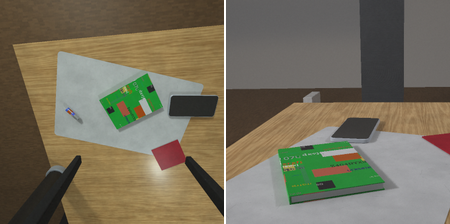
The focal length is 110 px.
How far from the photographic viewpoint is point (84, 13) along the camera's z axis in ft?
2.74

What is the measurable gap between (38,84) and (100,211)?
60.9cm

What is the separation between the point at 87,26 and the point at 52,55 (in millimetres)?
699

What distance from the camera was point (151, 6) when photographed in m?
0.76

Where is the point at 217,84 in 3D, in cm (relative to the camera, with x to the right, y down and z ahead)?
(32.7, -8.7, 30.6)

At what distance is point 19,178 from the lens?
141.6cm

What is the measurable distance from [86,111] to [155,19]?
0.89 meters

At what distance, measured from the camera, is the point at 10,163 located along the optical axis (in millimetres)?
1362

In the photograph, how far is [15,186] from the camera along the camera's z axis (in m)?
1.46

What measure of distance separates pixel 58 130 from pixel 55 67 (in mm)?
215

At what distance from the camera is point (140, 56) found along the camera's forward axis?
31.6cm

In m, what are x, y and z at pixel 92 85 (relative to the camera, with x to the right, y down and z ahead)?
(-0.060, -0.085, 0.360)

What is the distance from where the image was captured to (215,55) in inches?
11.28

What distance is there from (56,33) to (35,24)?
0.17m

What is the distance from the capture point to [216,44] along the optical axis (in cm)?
27.9

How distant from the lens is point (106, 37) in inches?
12.40

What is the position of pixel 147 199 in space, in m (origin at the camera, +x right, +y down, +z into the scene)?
(0.159, 0.387, 0.473)
